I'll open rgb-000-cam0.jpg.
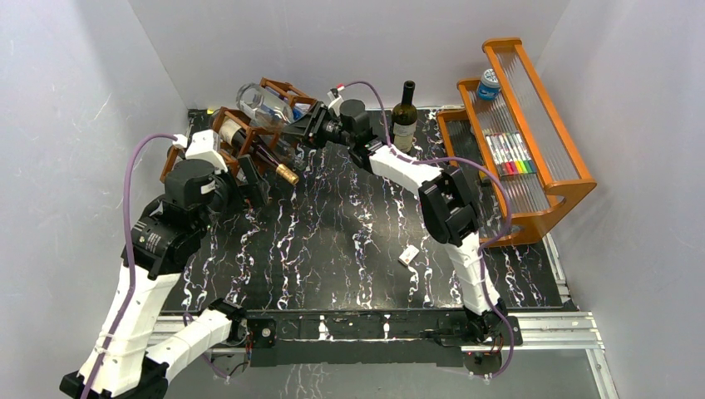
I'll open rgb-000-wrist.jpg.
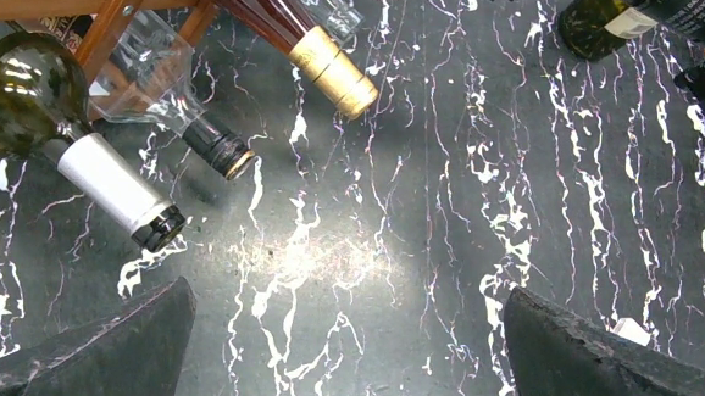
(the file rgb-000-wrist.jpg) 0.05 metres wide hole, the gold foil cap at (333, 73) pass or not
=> yes
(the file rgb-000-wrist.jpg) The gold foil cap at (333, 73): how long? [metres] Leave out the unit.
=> 0.062
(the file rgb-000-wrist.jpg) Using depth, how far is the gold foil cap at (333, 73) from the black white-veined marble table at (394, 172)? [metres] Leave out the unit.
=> 0.168
